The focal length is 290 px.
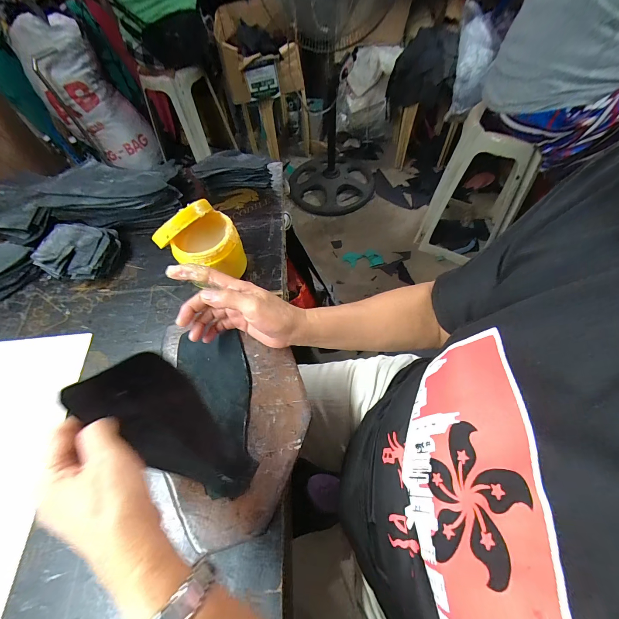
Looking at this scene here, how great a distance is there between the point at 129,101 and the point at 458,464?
229.9 cm

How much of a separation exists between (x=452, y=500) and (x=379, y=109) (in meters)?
1.713

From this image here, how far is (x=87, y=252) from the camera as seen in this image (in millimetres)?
463

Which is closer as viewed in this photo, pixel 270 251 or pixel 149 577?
pixel 149 577

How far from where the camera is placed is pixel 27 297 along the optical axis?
48.0 centimetres

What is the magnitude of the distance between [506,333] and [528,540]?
119mm

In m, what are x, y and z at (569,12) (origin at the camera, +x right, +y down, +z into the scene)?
(0.526, -0.600, 0.596)

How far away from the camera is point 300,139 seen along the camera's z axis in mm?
1849

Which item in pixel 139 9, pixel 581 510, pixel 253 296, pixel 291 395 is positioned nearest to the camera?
pixel 581 510

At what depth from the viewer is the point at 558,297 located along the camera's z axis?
0.574 ft

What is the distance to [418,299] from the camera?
380mm

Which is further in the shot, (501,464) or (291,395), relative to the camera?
(291,395)

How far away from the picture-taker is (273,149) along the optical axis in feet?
5.867

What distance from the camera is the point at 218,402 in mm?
354

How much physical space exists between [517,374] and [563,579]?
102 mm

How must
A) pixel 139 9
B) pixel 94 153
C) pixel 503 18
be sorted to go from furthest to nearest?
pixel 94 153 → pixel 139 9 → pixel 503 18

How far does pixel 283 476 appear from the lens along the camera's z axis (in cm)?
31.8

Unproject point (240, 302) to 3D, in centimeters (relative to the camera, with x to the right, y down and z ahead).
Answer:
(-7.3, -0.8, 31.2)

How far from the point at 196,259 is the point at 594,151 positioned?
1.128 meters

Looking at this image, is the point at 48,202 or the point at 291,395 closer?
the point at 291,395

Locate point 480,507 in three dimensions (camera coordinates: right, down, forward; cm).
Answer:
(11.2, 12.9, 19.2)

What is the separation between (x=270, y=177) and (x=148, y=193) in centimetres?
22.2

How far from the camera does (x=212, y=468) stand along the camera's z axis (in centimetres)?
30.2
